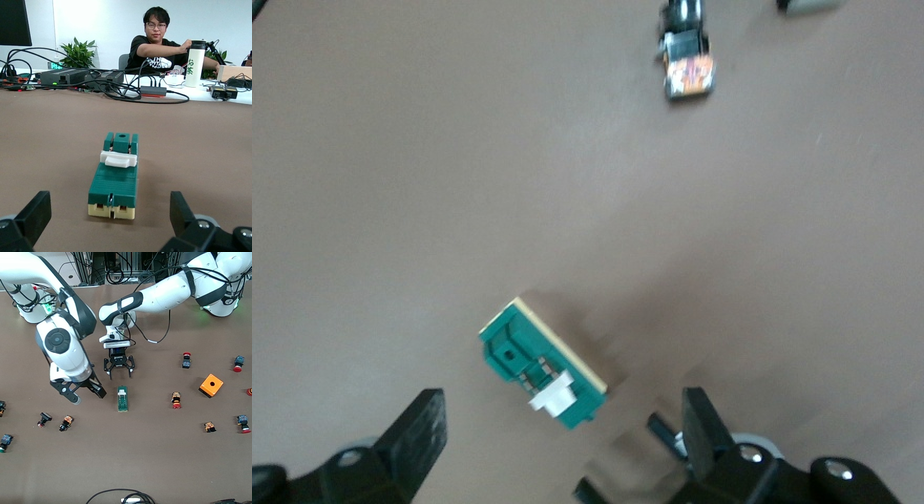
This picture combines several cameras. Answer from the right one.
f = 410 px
How far is the load switch at [547, 367] from me, looking through this camera in mm? Tell me briefly.
Measured from the camera, the load switch at [547, 367] is 337 millimeters away.

Test item: indicate whether the load switch at [547, 367] is located left or right of the gripper. Tell me briefly.
The lateral correction needed for the load switch at [547, 367] is to the left.

